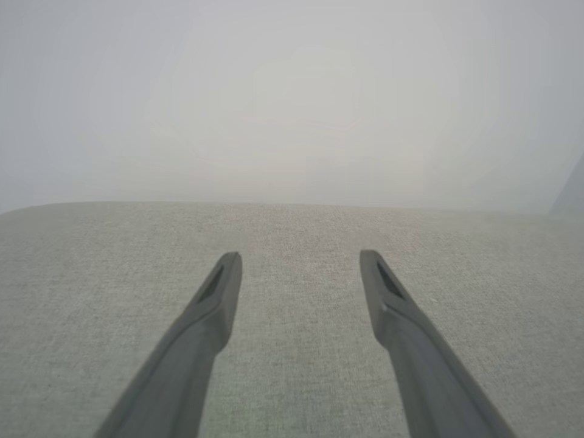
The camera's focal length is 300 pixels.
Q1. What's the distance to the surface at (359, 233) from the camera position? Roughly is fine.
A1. approximately 0.30 m

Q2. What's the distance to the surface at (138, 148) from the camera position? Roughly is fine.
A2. approximately 0.50 m

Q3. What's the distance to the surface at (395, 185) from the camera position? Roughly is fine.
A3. approximately 0.58 m

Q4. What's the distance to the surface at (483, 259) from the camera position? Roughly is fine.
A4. approximately 0.27 m

